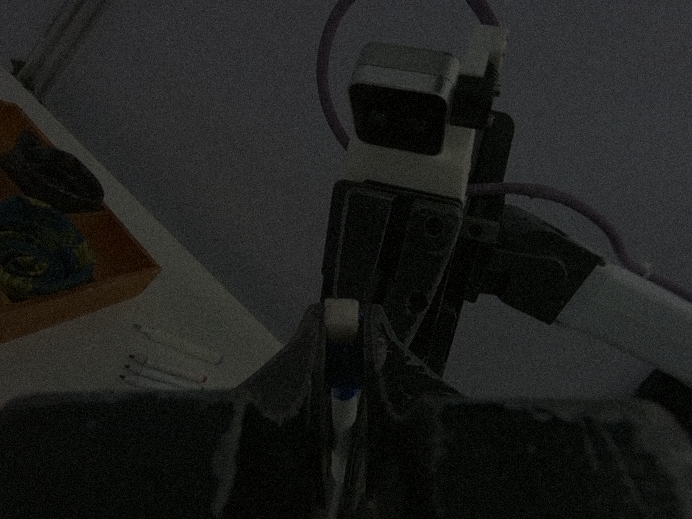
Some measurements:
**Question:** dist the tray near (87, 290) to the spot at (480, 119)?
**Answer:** 36.4 cm

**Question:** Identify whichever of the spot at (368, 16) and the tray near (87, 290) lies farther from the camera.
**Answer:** the spot at (368, 16)

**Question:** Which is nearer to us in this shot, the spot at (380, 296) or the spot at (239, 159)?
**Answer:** the spot at (380, 296)

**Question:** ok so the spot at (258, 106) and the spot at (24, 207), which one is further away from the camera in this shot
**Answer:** the spot at (258, 106)

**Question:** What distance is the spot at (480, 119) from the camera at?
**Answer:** 17.7 cm

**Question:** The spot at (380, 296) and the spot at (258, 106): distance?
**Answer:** 53.3 cm

